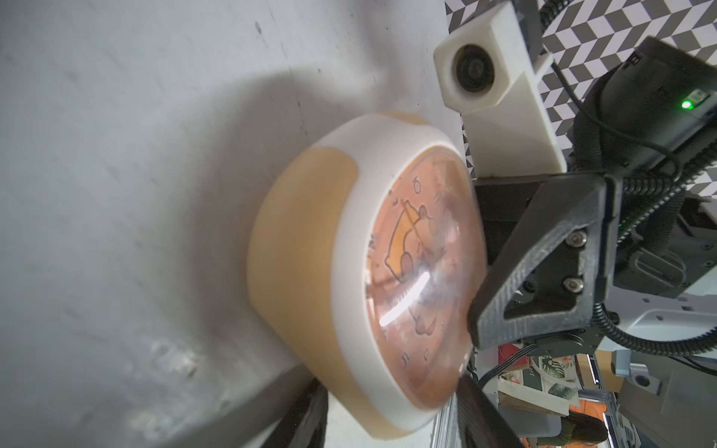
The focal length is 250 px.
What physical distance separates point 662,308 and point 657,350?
0.120 ft

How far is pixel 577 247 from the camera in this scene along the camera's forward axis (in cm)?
11.0

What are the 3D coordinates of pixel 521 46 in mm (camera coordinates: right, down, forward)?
(66, -77, 111)

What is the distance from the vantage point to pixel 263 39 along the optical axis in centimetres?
7.6

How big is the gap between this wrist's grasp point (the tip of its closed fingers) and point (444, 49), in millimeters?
140

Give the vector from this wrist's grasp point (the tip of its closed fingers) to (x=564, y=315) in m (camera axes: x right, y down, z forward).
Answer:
(0.088, -0.015, 0.019)

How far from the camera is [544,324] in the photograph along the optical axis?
0.11 meters

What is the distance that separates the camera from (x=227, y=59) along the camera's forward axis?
65 millimetres

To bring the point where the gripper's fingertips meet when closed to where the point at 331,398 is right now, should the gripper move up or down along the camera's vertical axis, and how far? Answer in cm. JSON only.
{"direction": "down", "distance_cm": 2.0}

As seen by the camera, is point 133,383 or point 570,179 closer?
point 133,383

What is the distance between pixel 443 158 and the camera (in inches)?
3.40

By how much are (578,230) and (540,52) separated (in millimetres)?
82

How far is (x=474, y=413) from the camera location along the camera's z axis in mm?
72

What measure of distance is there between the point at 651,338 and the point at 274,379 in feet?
1.04

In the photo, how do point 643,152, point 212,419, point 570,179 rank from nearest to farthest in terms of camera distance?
point 212,419 → point 570,179 → point 643,152

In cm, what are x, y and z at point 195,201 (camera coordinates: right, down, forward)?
(-4.1, -0.7, 5.9)

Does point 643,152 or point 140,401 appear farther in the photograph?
point 643,152

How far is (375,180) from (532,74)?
0.10m

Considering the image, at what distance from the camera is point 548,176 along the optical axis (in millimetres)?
130

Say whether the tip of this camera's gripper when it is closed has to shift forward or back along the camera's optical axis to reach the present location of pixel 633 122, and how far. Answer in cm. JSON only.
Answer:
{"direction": "forward", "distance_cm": 4.9}

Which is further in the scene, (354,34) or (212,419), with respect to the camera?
(354,34)

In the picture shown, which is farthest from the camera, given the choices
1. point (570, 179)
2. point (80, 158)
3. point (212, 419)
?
point (570, 179)

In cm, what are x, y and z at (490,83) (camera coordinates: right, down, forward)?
(5.7, -6.6, 11.8)

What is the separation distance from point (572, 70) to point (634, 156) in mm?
391

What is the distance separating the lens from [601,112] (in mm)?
155

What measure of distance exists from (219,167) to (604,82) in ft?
0.72

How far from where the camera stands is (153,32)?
5.2cm
